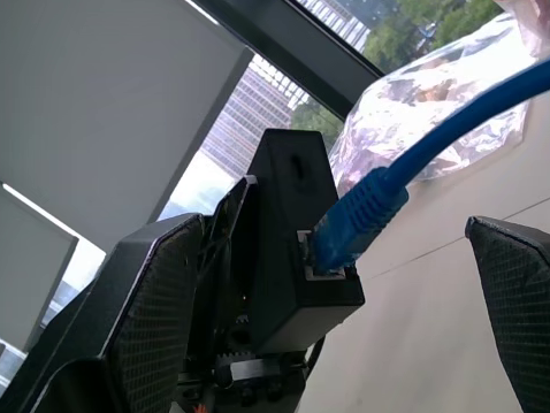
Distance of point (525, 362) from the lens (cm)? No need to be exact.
8 cm.
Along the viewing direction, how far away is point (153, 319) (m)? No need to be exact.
0.07 m.
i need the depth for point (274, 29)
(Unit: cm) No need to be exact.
91 cm.
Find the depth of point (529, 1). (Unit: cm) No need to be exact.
34 cm.
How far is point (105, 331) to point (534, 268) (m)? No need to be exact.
0.07 m.
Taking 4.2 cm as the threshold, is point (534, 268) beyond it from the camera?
Yes.
